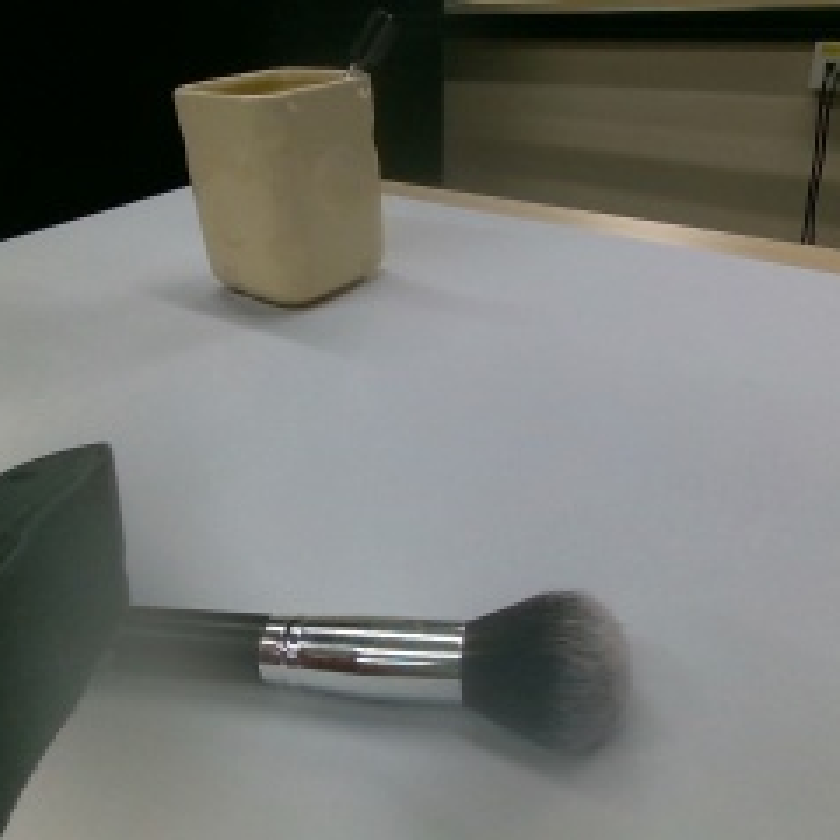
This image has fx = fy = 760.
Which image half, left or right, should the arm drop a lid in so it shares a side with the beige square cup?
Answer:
left
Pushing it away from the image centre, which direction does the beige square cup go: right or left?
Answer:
left
